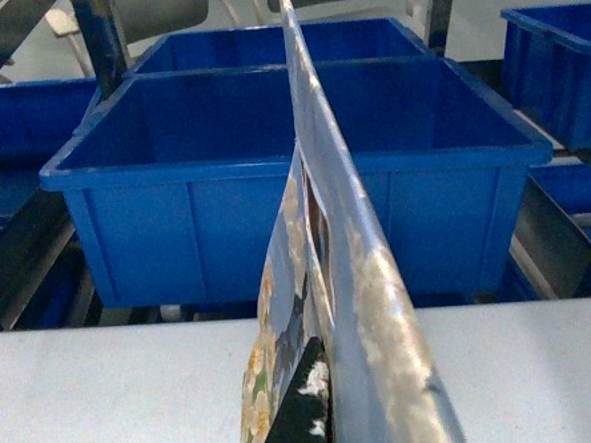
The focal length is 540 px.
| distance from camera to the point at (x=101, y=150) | 60.8 cm. |
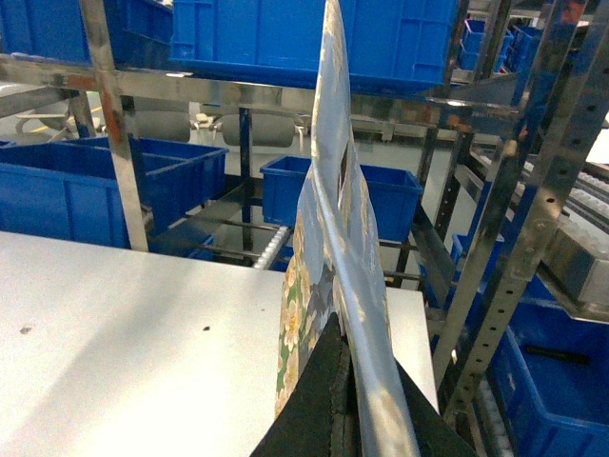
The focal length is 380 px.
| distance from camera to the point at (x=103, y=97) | 60.7 cm. |
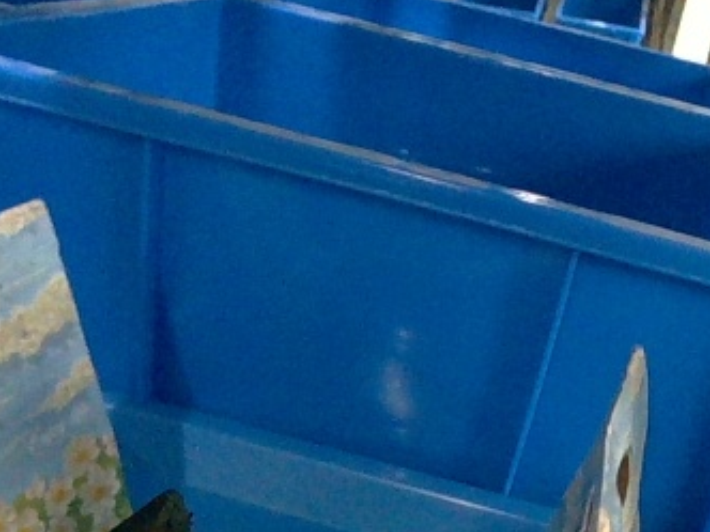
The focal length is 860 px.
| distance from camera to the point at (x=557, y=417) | 36.7 cm. |
